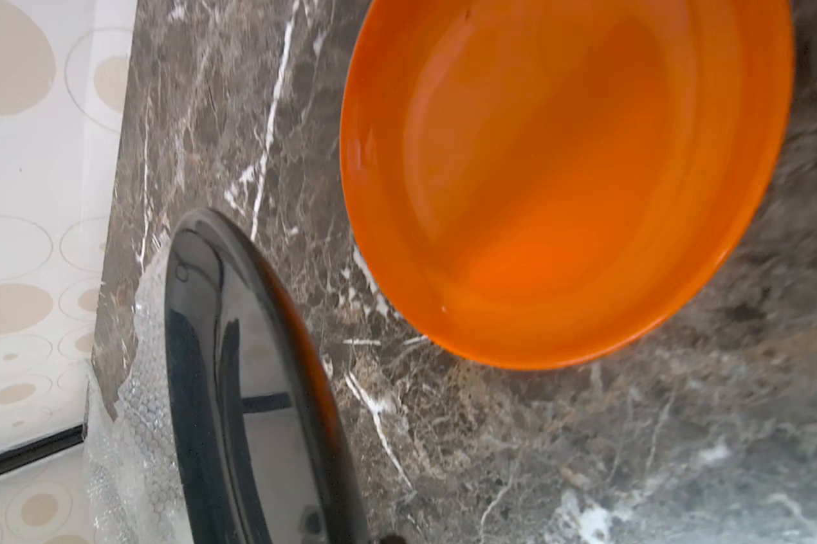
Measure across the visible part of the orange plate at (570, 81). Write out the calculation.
Physical size ≈ 14.7 cm
Opposite edges: (341, 151), (778, 151)
Size in the image = 778 − 341 = 437 px
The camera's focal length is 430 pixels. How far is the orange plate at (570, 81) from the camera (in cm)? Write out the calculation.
Distance = focal length × physical size ÷ size in the image = 430 × 14.7 ÷ 437 = 14.5 cm
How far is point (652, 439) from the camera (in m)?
0.153
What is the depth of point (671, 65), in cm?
12.0
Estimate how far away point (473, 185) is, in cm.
16.9
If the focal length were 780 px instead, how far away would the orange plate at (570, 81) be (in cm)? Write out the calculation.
Distance = focal length × physical size ÷ size in the image = 780 × 14.7 ÷ 437 = 26.2 cm
